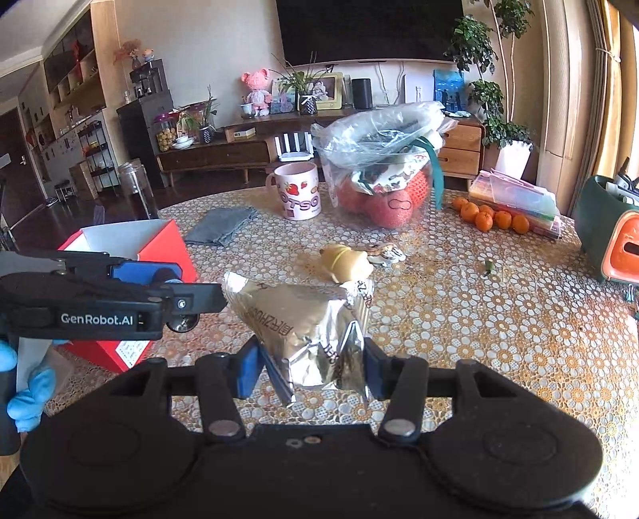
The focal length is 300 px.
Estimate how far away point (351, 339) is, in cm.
12.2
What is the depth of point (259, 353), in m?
0.123
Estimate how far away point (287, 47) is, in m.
1.567
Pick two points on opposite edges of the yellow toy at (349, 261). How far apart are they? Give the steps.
Actual size: about 5.9 cm
Edge pixels: (323, 265), (367, 259)
Size in the image = sqrt((367 - 323)^2 + (265 - 259)^2) = 44 px
